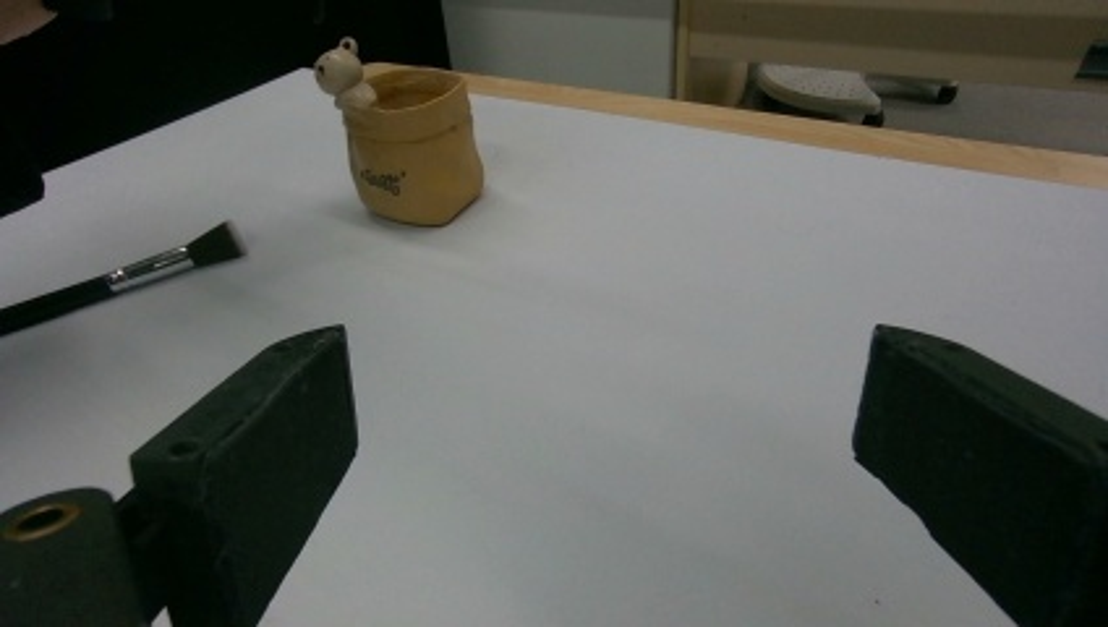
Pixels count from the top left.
Query: Compared with the small tan pot at (416, 171), is the silver ferrule at (147, 270) down or up in the picture?
Result: down
Query: The spot occupied by the brush at (218, 246) is where the silver ferrule at (147, 270) needs to end up; what move in the camera's left/right, up/down and forward/back directions gets it there?
Result: 36mm right / 15mm up / 10mm forward
Query: which direction does the small tan pot at (416, 171) need to be dragged to reach the brush at (218, 246), right or left?
Result: left
Query: In the robot's view, is the small tan pot at (416, 171) wider than 110mm? Write 1 for yes and 0 for no.
Result: 0
